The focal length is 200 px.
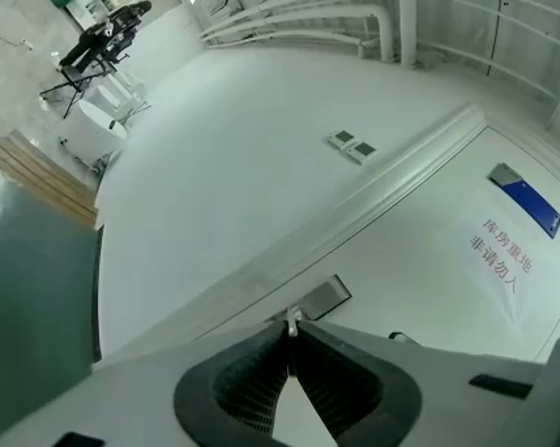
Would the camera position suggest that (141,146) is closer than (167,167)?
No

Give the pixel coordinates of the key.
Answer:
(290, 321)

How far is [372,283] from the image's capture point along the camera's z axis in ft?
1.49

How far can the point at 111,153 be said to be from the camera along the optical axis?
6.096ft

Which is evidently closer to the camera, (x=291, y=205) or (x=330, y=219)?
(x=330, y=219)

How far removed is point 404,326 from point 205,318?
547 millimetres

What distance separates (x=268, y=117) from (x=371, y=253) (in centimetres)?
88.6

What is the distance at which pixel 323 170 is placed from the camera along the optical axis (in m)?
0.68

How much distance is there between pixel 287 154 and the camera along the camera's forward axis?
2.587ft

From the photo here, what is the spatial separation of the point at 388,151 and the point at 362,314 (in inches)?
21.20

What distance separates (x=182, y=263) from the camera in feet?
2.31

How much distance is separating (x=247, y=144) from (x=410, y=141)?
71.9cm

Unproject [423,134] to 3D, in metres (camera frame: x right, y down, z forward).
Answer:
(0.524, -0.331, 0.592)

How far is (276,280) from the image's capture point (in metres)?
0.54

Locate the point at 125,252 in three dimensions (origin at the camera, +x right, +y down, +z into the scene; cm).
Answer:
(-81.5, 14.9, 89.8)

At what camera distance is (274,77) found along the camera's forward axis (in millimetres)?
1311

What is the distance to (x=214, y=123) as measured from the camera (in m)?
1.22

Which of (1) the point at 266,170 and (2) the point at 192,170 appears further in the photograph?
(2) the point at 192,170
